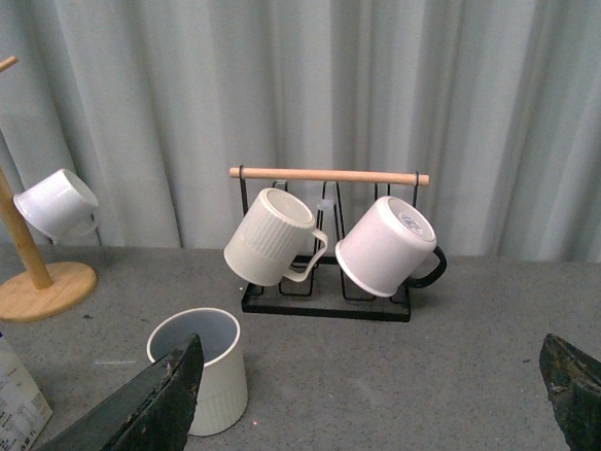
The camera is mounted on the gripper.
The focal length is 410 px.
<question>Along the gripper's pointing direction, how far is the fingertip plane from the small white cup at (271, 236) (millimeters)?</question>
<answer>Approximately 339 millimeters.</answer>
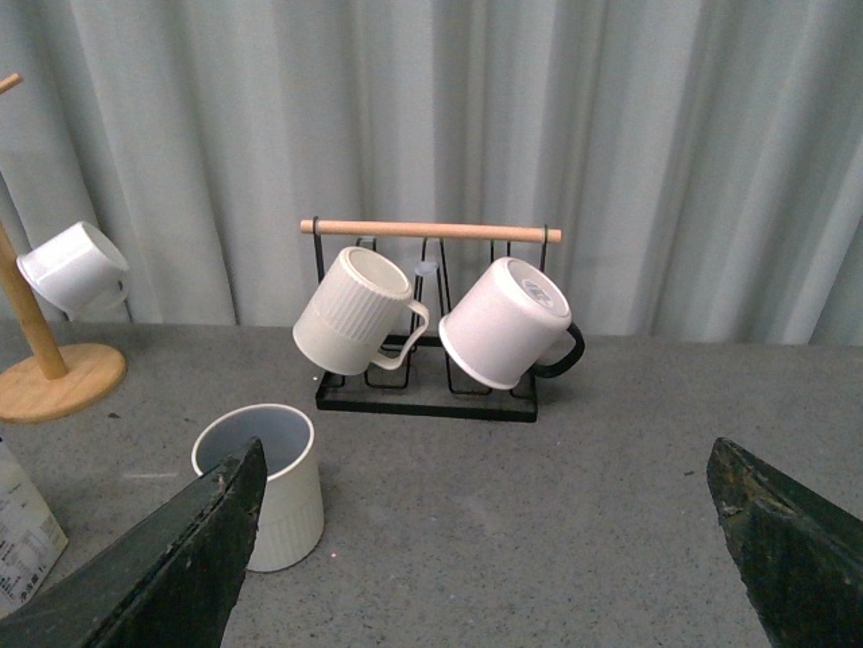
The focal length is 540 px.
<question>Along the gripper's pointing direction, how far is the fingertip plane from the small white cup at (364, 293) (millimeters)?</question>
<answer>Approximately 338 millimeters.</answer>
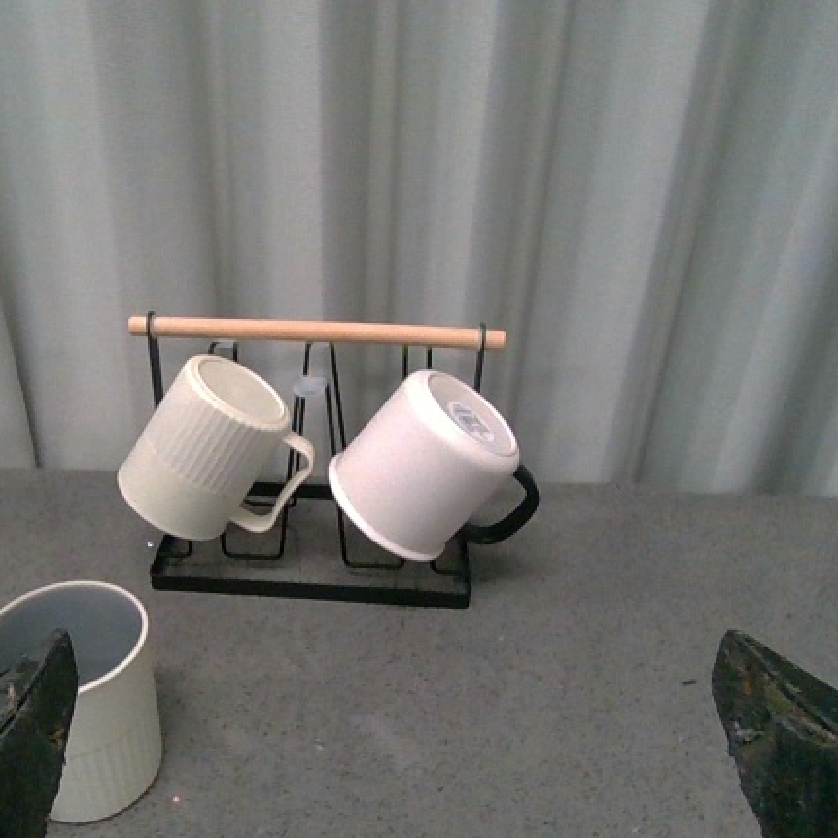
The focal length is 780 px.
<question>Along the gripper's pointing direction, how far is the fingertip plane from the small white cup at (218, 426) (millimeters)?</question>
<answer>Approximately 339 millimeters.</answer>
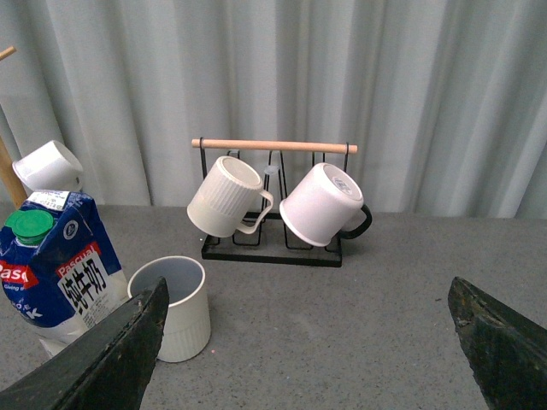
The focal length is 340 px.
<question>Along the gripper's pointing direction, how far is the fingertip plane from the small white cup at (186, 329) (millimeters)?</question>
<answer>Approximately 178 millimeters.</answer>
